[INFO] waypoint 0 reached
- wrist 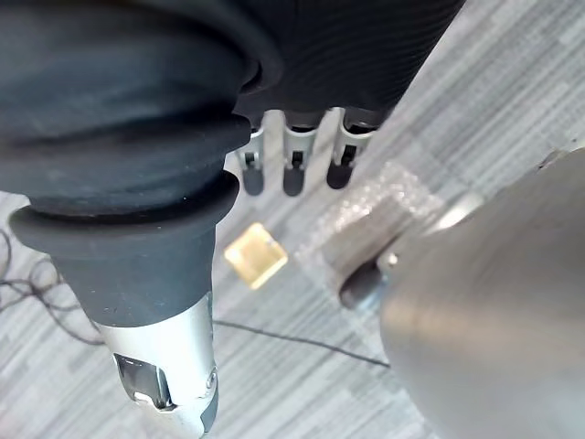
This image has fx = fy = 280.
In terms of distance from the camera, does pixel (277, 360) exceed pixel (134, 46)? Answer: yes
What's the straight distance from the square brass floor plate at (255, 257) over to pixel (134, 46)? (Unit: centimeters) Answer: 55.9 centimetres
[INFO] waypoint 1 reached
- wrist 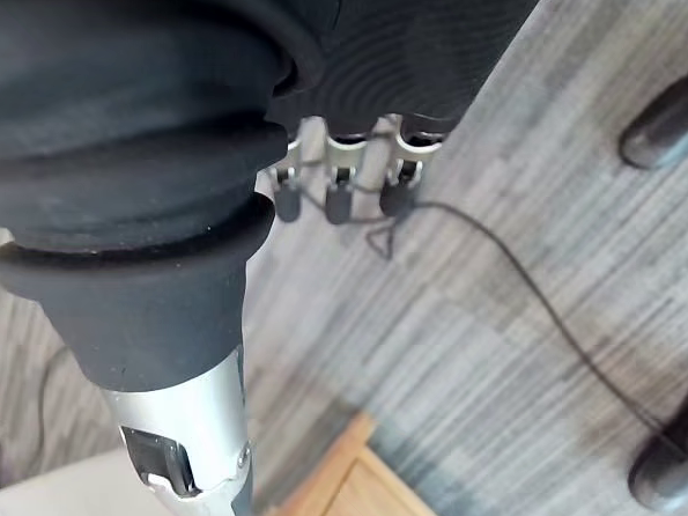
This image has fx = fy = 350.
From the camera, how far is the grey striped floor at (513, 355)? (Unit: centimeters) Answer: 54.3 centimetres
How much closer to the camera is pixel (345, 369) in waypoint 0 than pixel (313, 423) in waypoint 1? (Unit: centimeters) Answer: 15.6 centimetres
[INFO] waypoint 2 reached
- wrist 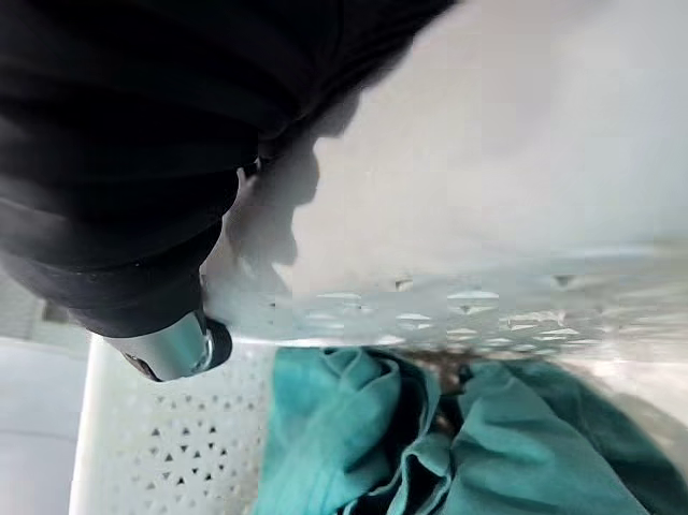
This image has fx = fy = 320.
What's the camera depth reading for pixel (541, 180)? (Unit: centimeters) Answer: 5.1 centimetres
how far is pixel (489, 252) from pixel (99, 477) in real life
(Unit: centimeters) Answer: 20.8 centimetres
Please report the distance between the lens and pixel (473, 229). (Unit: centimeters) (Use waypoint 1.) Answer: 53.8 centimetres
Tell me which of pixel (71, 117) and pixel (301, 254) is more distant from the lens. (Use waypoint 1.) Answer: pixel (301, 254)
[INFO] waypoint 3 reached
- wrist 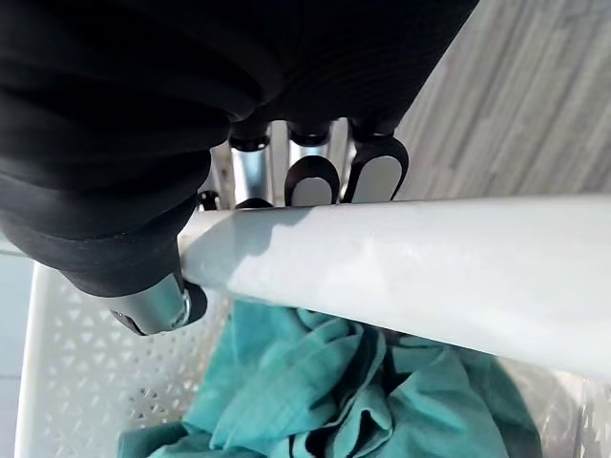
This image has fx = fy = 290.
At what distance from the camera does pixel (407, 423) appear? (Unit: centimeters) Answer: 12.2 centimetres
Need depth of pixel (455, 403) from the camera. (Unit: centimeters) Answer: 12.3 centimetres
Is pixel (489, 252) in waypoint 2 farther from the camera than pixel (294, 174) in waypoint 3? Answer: no
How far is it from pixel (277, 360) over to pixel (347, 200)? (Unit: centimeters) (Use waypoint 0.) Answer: 36.9 centimetres
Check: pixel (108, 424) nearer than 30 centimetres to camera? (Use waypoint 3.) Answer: yes
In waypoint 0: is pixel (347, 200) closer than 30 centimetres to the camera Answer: no
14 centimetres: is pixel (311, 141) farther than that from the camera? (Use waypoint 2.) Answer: no
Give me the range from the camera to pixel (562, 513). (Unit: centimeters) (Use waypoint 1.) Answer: 54.4 centimetres
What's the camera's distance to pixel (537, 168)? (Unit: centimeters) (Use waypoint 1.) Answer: 49.4 centimetres
